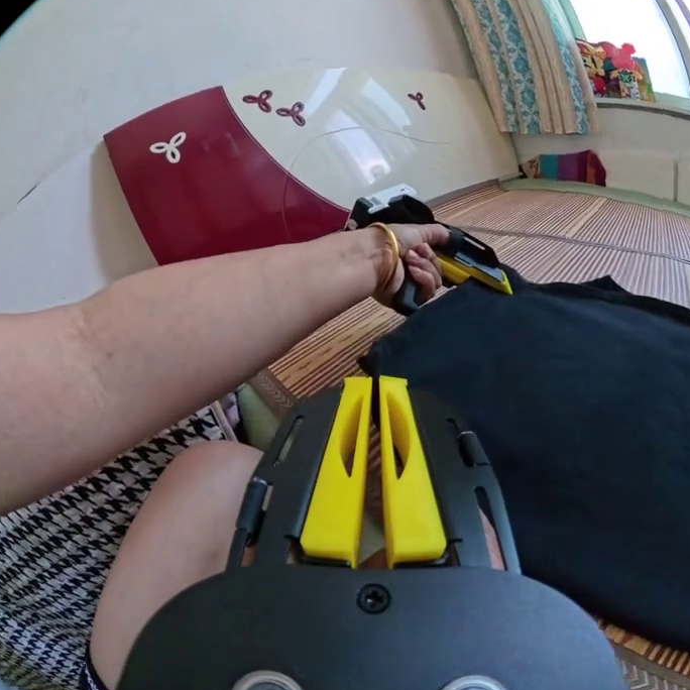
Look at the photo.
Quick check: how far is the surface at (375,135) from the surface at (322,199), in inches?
About 20.3 inches
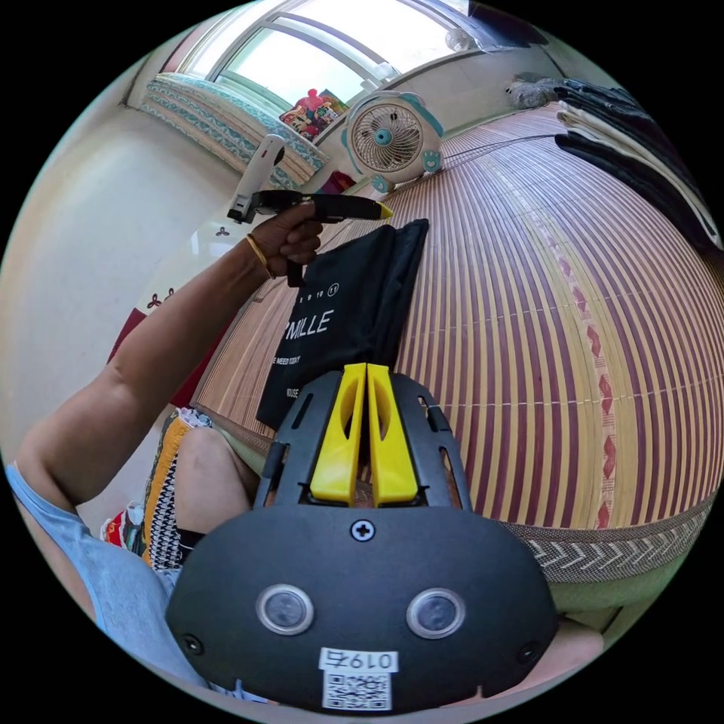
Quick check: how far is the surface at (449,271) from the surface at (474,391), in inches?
About 9.2 inches
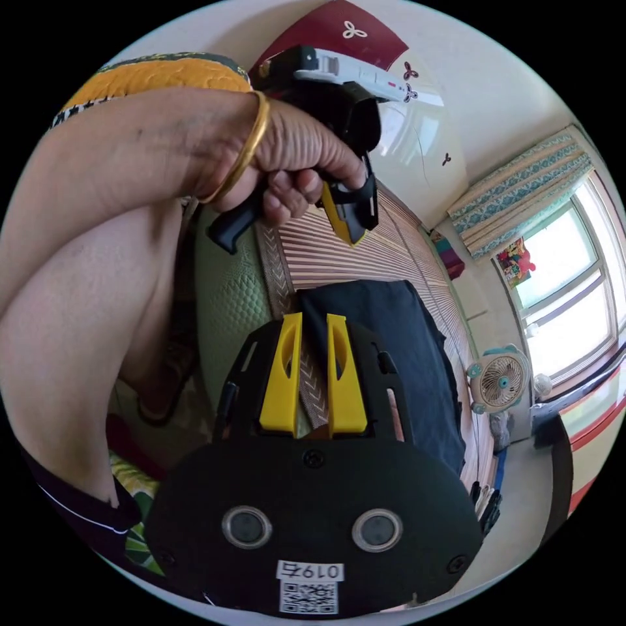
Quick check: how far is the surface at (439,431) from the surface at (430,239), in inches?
About 105.6 inches
